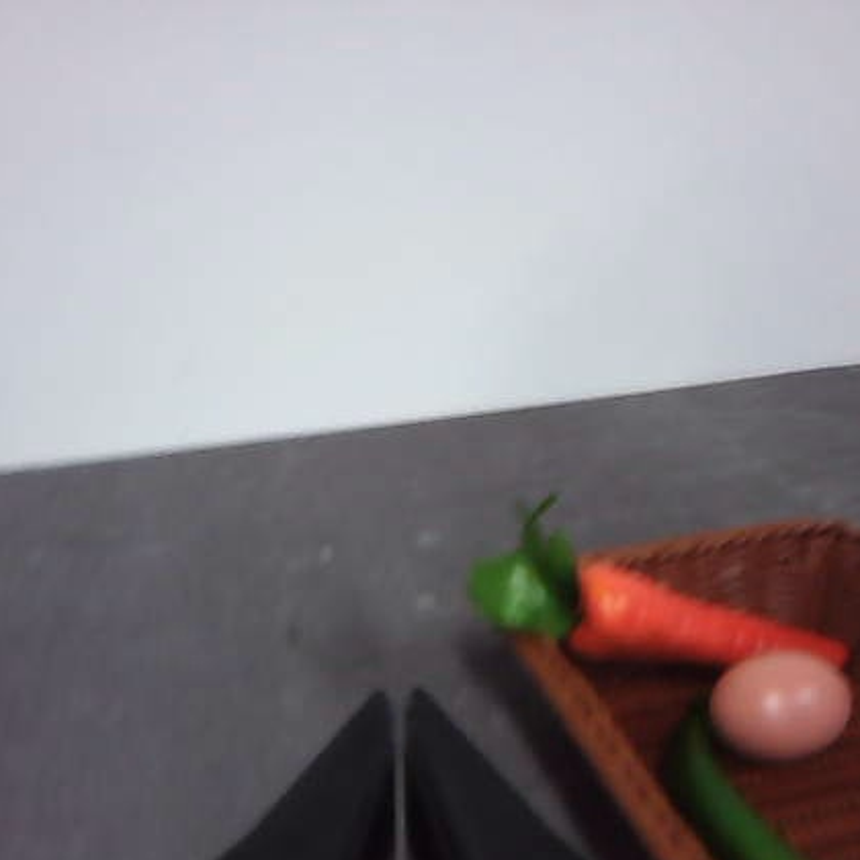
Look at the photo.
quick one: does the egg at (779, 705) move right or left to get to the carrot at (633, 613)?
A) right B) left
B
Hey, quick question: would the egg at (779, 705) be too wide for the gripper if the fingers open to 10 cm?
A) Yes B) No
B
